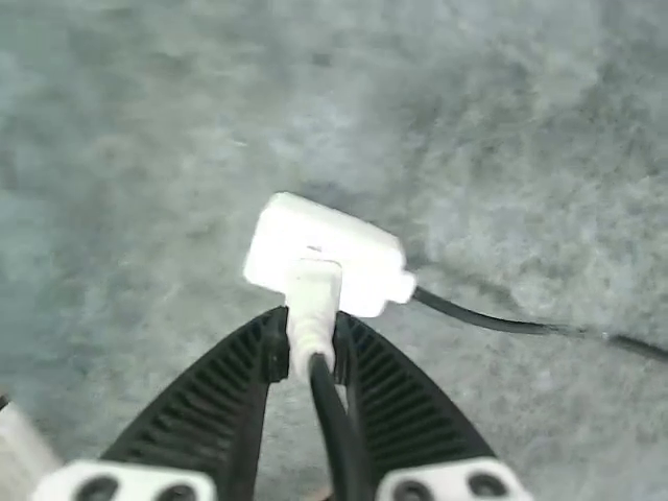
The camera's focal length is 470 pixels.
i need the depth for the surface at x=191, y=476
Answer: 7.4 cm
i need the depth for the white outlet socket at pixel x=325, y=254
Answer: 15.2 cm
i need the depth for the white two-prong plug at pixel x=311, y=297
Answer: 13.4 cm
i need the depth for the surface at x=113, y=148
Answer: 16.4 cm
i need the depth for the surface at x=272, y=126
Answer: 16.0 cm
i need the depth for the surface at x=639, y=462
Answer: 22.3 cm
